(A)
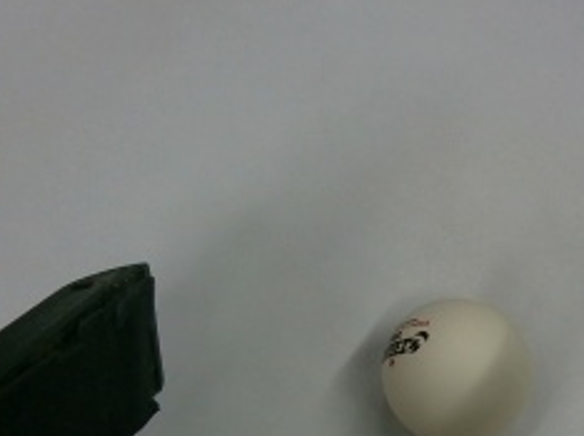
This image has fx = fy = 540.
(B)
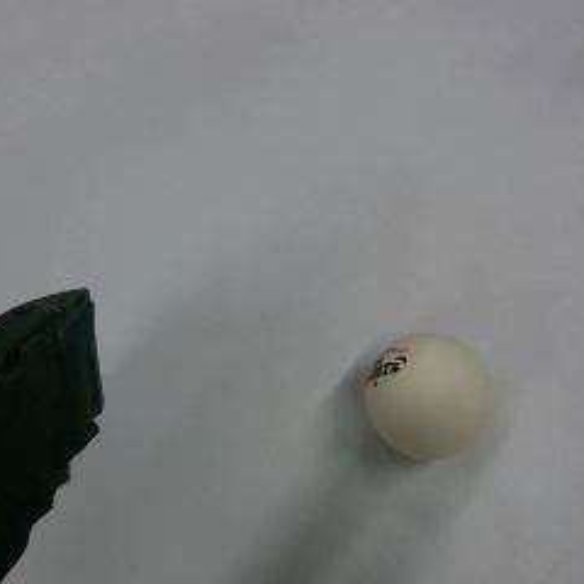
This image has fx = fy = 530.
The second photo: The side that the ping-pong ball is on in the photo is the right.
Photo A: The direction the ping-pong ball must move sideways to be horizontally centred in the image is left.
